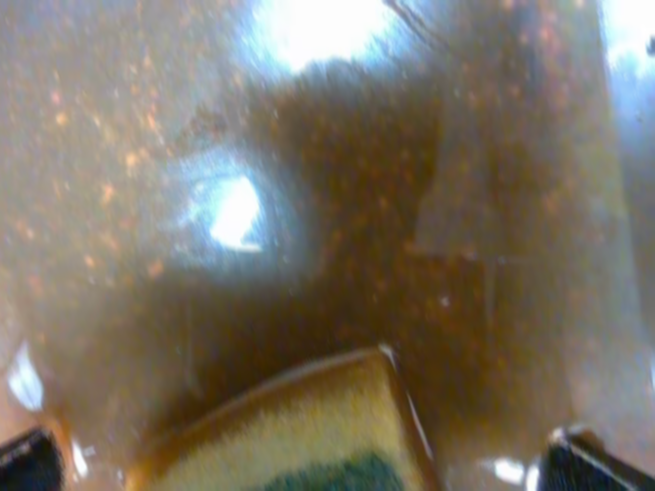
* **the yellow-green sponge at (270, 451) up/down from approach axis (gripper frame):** up 1.1 cm
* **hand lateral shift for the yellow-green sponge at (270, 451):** left 0.4 cm
